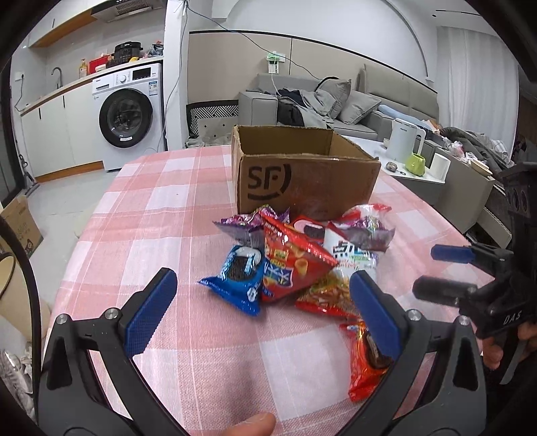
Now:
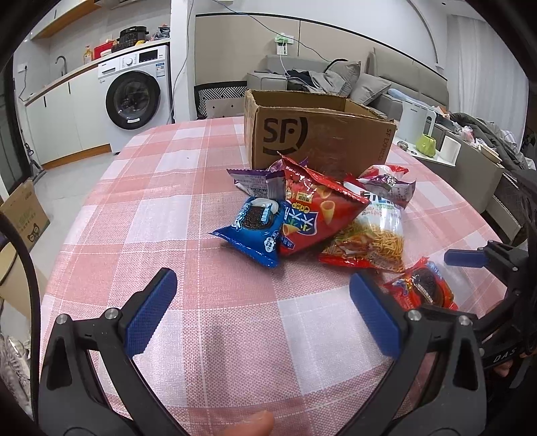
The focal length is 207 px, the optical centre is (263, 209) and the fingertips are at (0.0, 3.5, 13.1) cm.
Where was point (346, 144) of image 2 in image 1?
[329, 187]
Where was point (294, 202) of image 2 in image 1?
[272, 258]
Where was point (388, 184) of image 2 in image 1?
[368, 229]
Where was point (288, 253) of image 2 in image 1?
[269, 300]
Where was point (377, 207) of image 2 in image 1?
[352, 259]
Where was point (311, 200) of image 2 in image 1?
[287, 258]
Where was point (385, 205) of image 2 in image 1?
[359, 257]
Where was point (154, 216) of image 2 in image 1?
[146, 259]
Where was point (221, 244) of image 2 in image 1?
[209, 290]
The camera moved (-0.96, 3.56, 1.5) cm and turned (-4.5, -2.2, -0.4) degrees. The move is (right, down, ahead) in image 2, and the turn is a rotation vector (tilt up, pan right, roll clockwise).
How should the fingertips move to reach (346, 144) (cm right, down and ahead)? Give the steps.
Match in image 1: (329, 187)
Lens distortion: too large to triangulate
Depth: about 24.9 cm
Right of the camera: about 11.0 cm
Down from the camera: about -8.6 cm
Offset = (right, down, depth) - fingertips = (11.0, -8.6, 24.9) - (0.0, 3.5, 13.1) = (11.0, -12.1, 11.8) cm
Between the fingers? no
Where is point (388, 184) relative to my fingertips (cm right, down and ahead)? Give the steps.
Match in image 1: (368, 229)
Lens distortion: too large to triangulate
Depth: about 19.7 cm
Right of the camera: about 13.8 cm
Down from the camera: about -2.8 cm
Offset = (right, down, depth) - fingertips = (13.8, -2.8, 19.7) - (0.0, 3.5, 13.1) = (13.8, -6.3, 6.6) cm
Between the fingers? no
